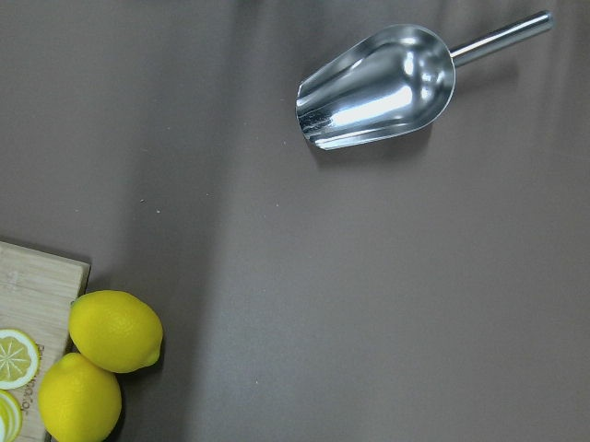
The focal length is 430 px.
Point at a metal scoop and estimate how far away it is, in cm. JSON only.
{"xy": [390, 85], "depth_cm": 40.7}
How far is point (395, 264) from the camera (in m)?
0.435
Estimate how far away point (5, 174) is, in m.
0.420
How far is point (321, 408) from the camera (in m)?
0.437
